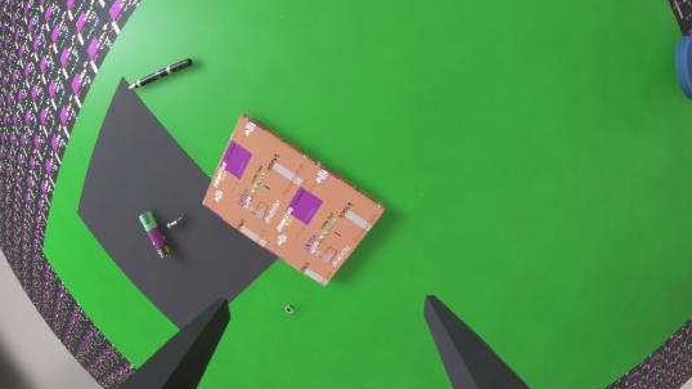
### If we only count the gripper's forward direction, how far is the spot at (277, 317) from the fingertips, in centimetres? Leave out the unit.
22.1

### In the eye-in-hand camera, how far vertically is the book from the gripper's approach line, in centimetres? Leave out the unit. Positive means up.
1.1

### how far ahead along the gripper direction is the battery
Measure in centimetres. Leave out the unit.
21.3

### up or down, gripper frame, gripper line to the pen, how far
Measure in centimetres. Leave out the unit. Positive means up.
15.8

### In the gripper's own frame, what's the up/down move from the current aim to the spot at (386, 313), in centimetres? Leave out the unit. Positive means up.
-13.6

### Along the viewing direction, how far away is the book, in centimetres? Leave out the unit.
29.2

